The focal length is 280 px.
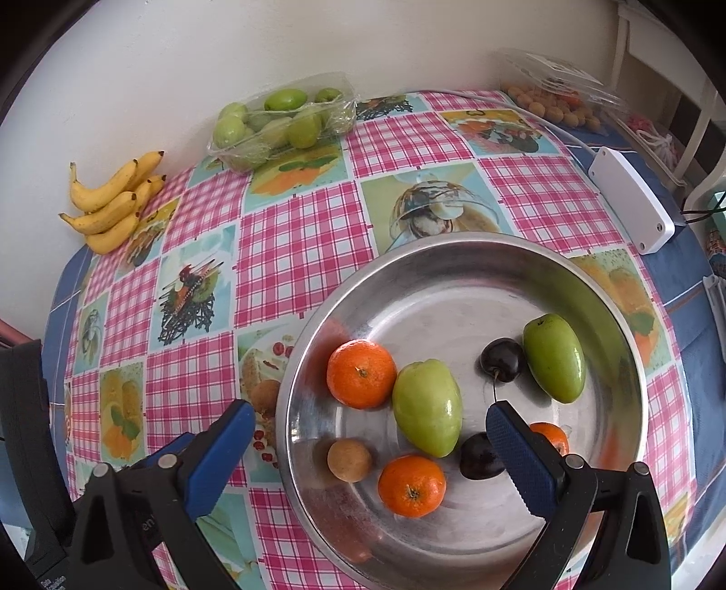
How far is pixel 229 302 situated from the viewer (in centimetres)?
22.0

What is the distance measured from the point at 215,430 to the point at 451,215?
8.59 inches

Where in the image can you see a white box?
(633, 199)

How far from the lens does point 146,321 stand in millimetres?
236

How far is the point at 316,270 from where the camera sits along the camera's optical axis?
0.708 feet

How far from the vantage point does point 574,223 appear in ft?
0.629

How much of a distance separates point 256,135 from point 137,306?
9.43 inches

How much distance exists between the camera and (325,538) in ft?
0.382

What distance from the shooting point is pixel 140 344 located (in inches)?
8.92

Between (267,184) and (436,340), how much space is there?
24.1 centimetres

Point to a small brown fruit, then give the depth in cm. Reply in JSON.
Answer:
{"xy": [349, 460], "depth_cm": 14.3}

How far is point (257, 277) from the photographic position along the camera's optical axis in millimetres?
224

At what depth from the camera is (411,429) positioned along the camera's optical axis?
135 mm

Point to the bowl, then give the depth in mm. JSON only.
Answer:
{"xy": [431, 282], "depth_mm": 182}

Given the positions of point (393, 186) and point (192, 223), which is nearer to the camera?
point (393, 186)

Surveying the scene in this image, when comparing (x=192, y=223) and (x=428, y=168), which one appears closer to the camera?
(x=428, y=168)

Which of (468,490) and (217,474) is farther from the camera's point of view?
(468,490)

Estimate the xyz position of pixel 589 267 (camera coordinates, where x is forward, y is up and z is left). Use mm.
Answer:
(174, 43, -183)

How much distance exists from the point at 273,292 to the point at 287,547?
0.648ft

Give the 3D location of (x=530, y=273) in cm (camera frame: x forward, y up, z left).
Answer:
(16.5, 3.1, -11.0)
